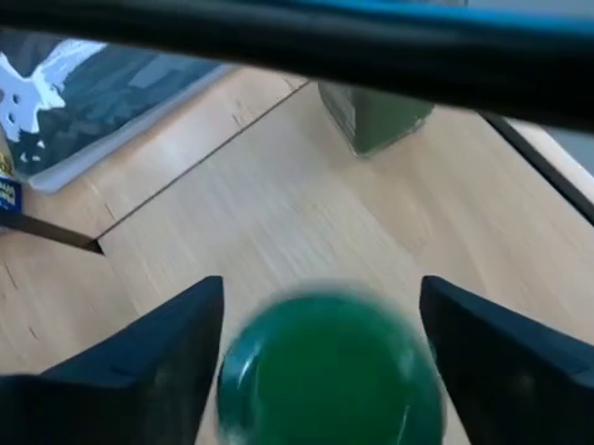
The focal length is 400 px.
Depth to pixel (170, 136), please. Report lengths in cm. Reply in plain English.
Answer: The camera sees pixel (170, 136) at a depth of 27.0 cm.
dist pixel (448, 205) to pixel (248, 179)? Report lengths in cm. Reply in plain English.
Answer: The distance separating pixel (448, 205) and pixel (248, 179) is roughly 10.0 cm.
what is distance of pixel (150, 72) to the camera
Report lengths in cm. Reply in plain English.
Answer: The range from the camera to pixel (150, 72) is 27.7 cm.
